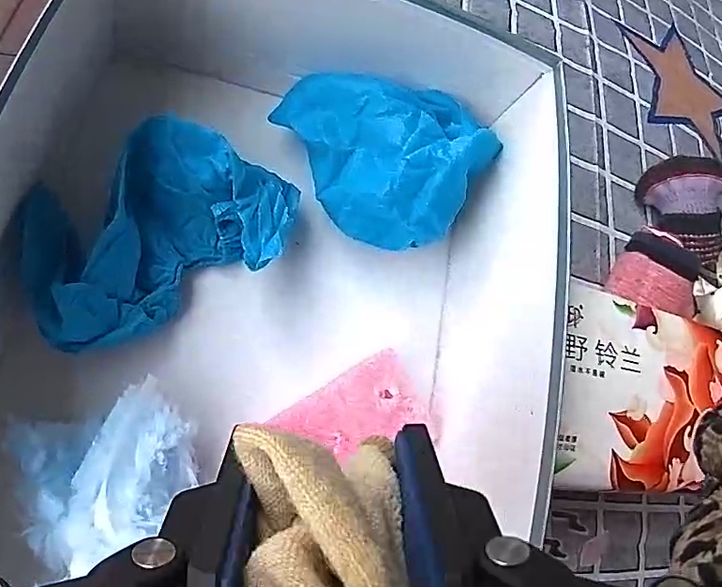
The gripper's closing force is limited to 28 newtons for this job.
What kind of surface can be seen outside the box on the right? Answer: It is a grey surface with a pattern of pale crossing lines, like tiles or bricks.
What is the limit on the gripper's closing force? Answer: 28 newtons
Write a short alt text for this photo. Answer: A gripper holds a tan cloth over an open white box containing crumpled blue pieces, a pink item and a pale fluffy bundle.
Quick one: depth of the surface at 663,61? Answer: Approx. 42.6 cm
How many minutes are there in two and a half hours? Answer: There are 150 minutes in two and a half hours.
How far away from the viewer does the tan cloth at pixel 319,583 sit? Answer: Approx. 7.4 cm
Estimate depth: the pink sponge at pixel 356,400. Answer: Approx. 23.5 cm
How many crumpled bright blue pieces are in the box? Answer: Two
